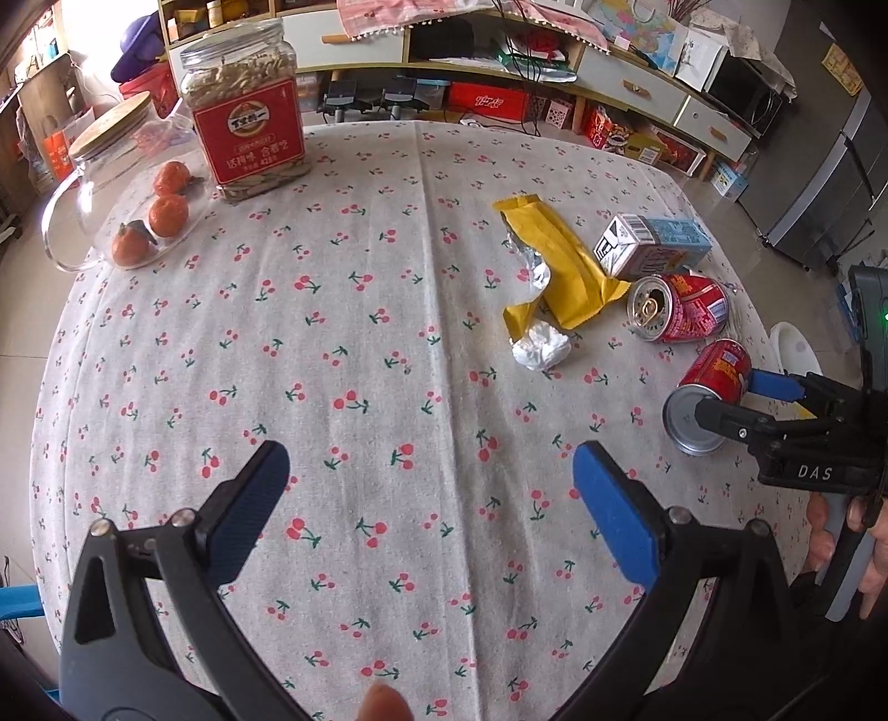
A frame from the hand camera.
Horizontal direction for moving the white tissue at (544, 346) to the red label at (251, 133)? (left/right)
left
If someone slid the red label over to the white tissue, would it travel up or down in the frame?
down
Estimate the width of the white tissue: is it above 4.3 centimetres?
No.
